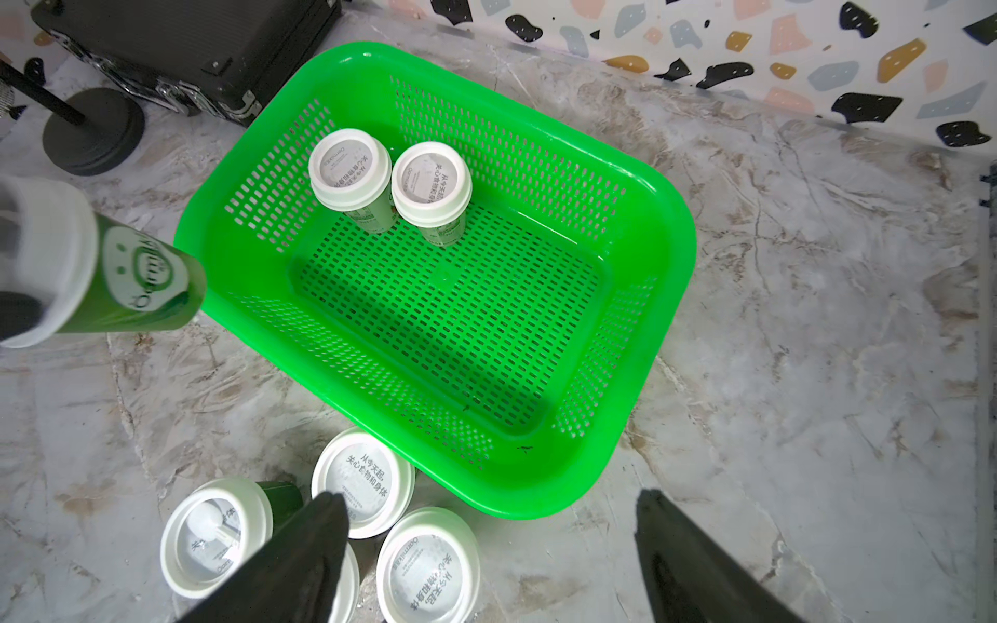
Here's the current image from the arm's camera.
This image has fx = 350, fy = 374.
Can you estimate how long the green basket at <483, 349> is?
1: 374 millimeters
2: 1345 millimeters
3: 2551 millimeters
4: 709 millimeters
1
I'm curious how wide the green basket at <483, 349> is.
1: 267 millimeters
2: 458 millimeters
3: 155 millimeters
1
What is the depth value of the green basket at <483, 349>?
1: 690 millimeters
2: 484 millimeters
3: 339 millimeters
4: 238 millimeters
3
Q: distance between the green basket at <483, 349> and the black case at <209, 55>?
1: 427 millimeters
2: 1207 millimeters
3: 718 millimeters
4: 2029 millimeters
1
